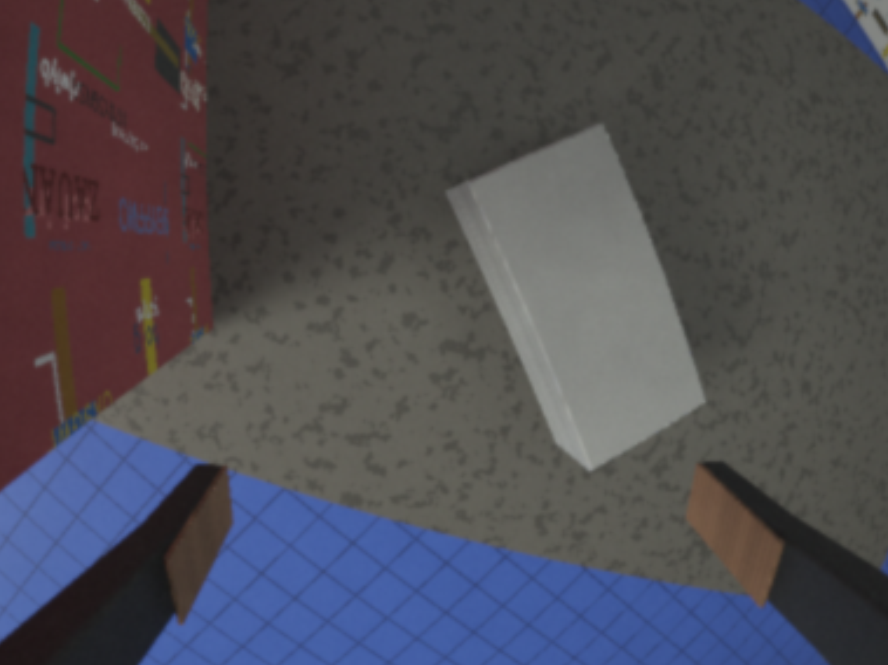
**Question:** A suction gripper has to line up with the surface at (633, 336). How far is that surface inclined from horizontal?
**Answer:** Approx. 0 degrees.

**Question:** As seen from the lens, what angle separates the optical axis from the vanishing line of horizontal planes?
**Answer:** Approx. 76 degrees.

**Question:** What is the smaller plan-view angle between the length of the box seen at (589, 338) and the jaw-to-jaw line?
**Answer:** Approx. 64 degrees.

